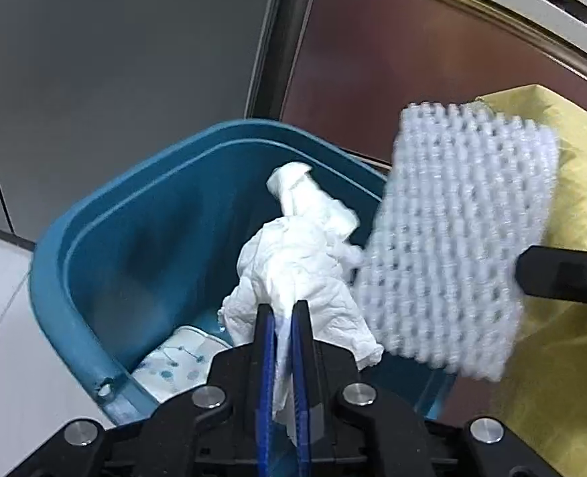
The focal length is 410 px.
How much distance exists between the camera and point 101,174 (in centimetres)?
64.2

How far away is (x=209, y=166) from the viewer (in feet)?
0.84

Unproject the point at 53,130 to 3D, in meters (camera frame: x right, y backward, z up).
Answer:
(-0.394, -0.581, 0.173)

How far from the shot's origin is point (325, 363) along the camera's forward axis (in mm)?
97

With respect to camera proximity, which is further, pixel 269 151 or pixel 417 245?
pixel 269 151

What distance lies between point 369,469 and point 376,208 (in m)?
0.20

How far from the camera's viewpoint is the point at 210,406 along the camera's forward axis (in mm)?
77

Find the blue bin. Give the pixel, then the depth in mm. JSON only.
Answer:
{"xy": [88, 260], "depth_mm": 192}

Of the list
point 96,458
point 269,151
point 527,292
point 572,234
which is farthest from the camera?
point 269,151

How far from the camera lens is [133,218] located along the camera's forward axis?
216 mm

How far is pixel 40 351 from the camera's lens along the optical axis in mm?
731

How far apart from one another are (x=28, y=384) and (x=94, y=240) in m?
0.72

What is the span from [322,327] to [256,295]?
0.080 feet

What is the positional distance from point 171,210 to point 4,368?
741mm

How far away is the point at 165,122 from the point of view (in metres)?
0.56

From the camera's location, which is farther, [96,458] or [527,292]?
[527,292]

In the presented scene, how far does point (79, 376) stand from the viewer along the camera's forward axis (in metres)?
0.13

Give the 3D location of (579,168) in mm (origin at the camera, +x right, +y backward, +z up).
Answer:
(202, -237, 45)
